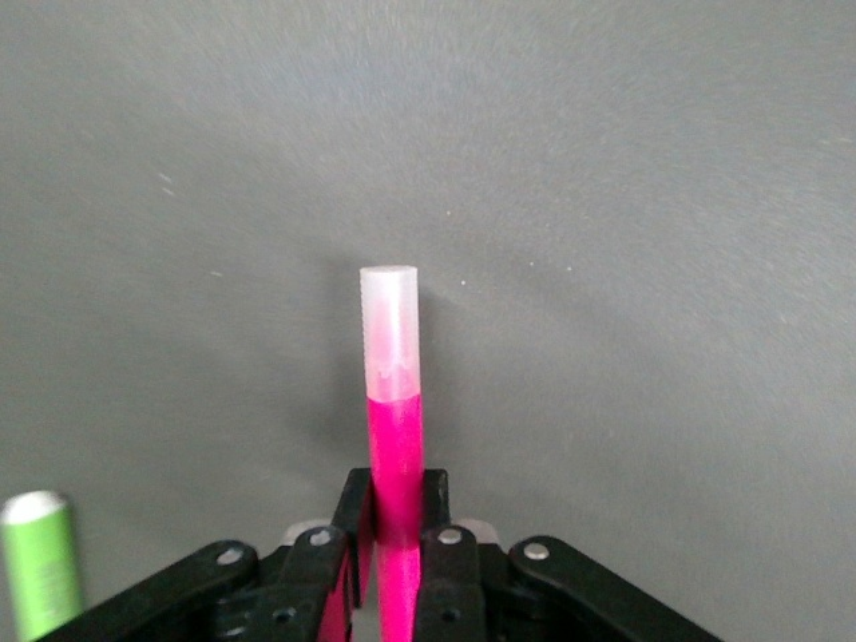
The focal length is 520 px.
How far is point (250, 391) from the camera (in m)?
0.17
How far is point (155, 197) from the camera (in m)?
0.16
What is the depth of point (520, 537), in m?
0.18
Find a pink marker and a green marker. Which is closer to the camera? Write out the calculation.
Pink marker: pixel (395, 428), depth ≈ 13.4 cm
Green marker: pixel (39, 559), depth ≈ 18.2 cm
Compare the depths: 13.4 < 18.2
Closer: pink marker
